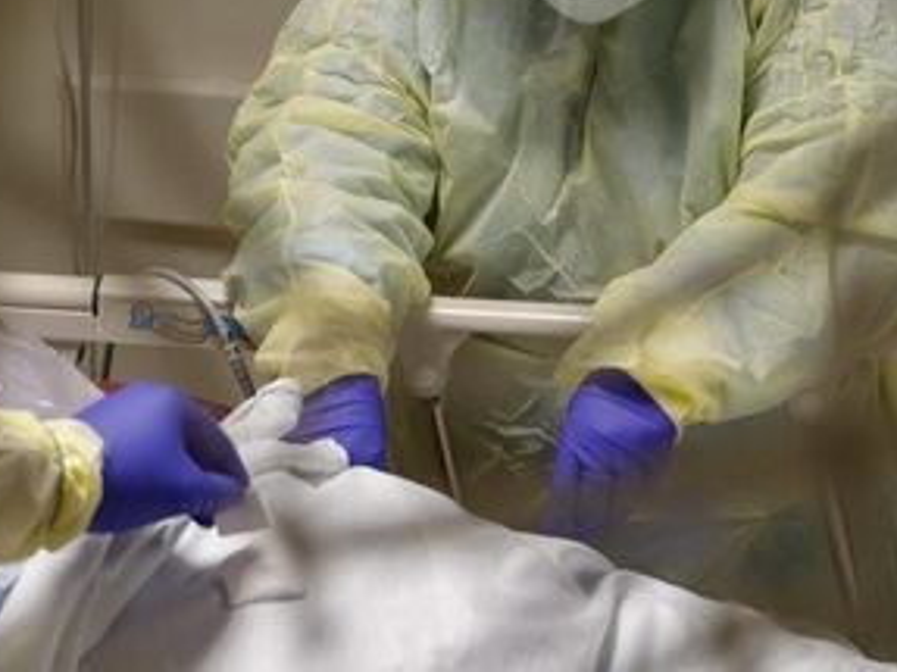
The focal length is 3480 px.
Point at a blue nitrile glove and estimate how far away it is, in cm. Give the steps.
Location: (604, 454)
Edges: (567, 536), (636, 382)
Size in the image = sqrt((636 - 567)**2 + (536 - 382)**2) = 169 px
True size ~ 11.6 cm
Depth = focal length * true size / size in the image = 3480 * 11.6 / 169 = 238.9 cm
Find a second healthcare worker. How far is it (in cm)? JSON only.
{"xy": [611, 157], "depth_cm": 301.6}
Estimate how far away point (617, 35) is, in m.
3.096
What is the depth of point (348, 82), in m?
3.167
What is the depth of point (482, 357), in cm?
302.5
